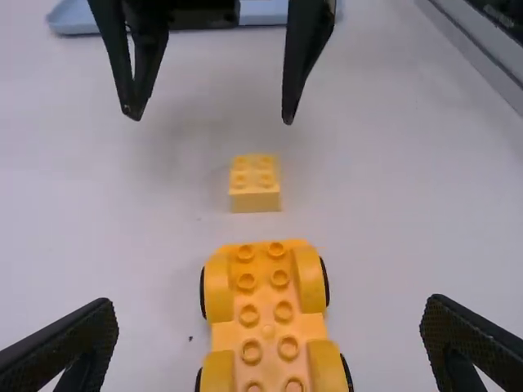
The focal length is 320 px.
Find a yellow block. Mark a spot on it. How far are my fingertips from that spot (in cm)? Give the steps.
Where the fingertips would meet: pixel (270, 314), depth ≈ 9.5 cm
Yellow block: pixel (255, 184), depth ≈ 20.6 cm
Forward = object depth - fingertip depth = 20.6 - 9.5 = 11.1 cm
Right of the fingertips ≈ -0.9 cm
Down from the fingertips ≈ -4.4 cm
Total distance = √(forward² + right² + down²) = √(11.1² + (-0.9)² + (-4.4)²) = 12.0 cm
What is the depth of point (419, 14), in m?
0.427
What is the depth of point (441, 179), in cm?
23.0
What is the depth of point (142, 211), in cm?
21.4
